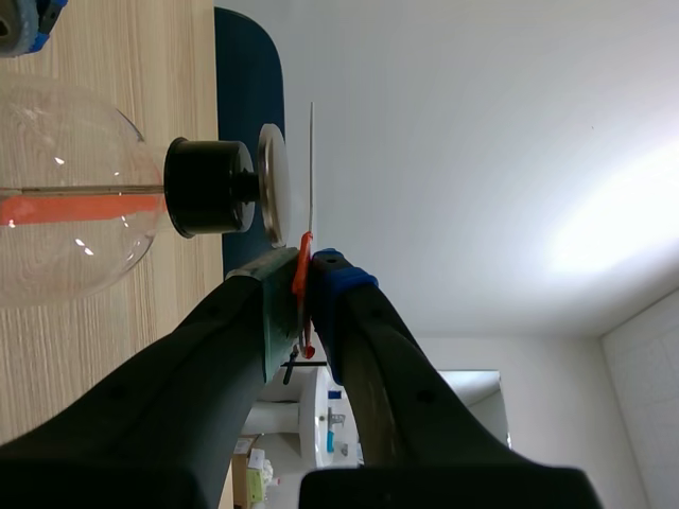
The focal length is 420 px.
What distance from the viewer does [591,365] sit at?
8.315 ft

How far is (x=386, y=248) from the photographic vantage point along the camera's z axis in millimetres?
1755

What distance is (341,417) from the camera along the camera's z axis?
2.442 metres

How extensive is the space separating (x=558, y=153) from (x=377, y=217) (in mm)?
643

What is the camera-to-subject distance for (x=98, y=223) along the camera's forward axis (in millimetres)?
145

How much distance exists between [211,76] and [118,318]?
13.66 inches

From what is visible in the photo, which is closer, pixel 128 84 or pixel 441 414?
pixel 441 414

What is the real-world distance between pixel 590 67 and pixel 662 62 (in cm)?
17.2

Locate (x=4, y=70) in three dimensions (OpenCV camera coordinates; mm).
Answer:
(-177, -94, 212)

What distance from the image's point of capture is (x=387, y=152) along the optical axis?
51.17 inches

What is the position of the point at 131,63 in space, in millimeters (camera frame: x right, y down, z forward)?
(-176, -155, 335)

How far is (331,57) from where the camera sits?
104.1 centimetres

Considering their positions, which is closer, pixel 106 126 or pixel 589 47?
pixel 106 126

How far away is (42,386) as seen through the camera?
0.779ft

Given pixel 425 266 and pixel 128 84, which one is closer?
pixel 128 84

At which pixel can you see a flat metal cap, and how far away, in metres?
[273,183], 0.145 metres

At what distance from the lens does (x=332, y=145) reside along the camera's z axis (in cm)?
128.1

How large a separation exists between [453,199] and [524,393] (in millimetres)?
1605
